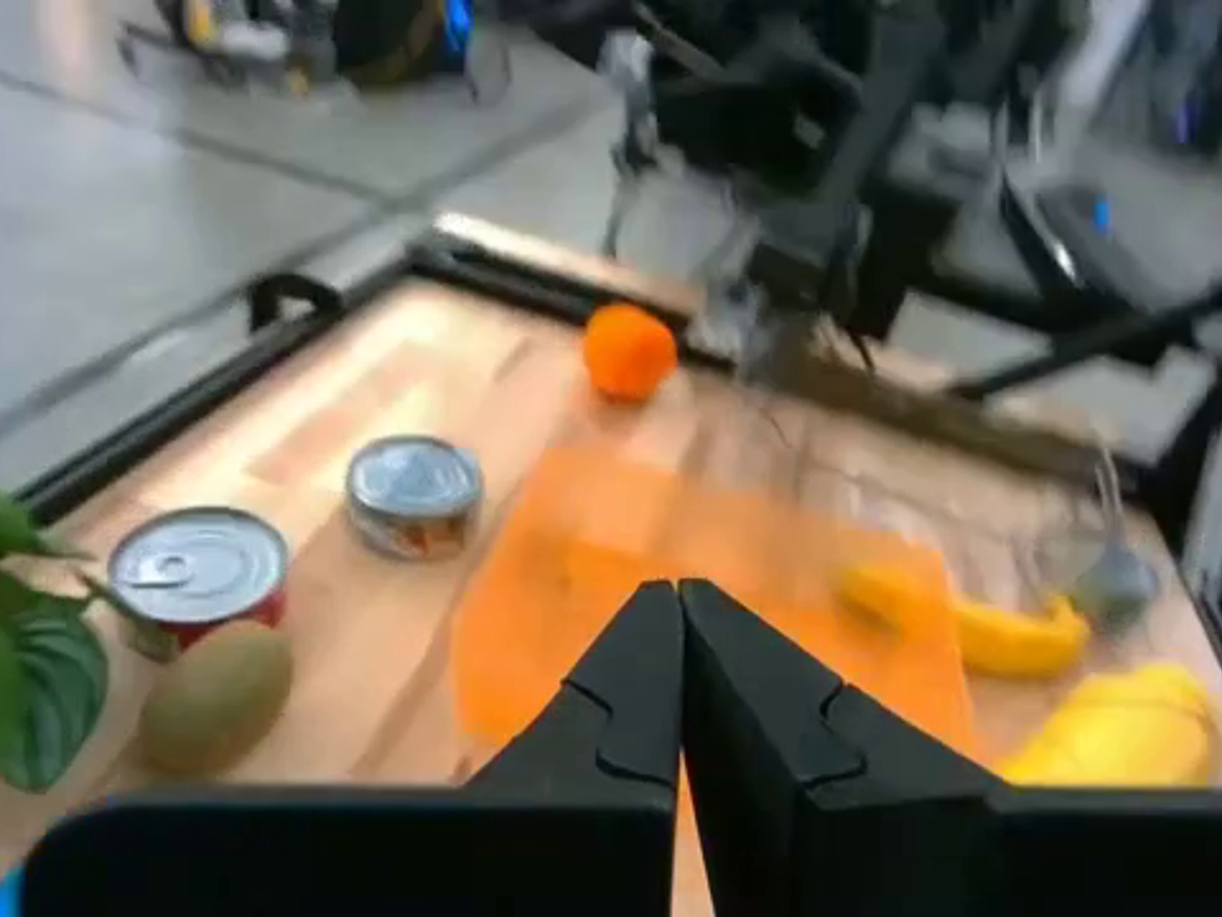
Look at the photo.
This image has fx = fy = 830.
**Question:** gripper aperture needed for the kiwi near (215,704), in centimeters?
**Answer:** 5.1 centimeters

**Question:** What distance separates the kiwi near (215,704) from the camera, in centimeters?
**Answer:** 35.1 centimeters

